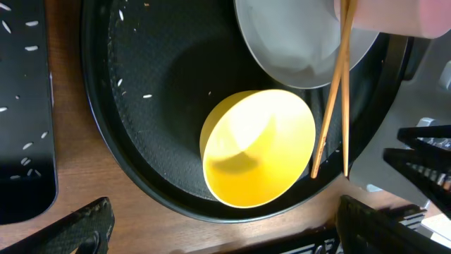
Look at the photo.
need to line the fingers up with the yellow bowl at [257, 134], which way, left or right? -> right
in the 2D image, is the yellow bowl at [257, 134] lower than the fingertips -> no
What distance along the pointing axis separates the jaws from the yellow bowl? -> 15.6 centimetres
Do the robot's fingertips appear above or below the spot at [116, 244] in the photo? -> above
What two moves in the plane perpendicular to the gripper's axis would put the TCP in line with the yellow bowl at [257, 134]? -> right by 3.6 centimetres / down by 4.7 centimetres
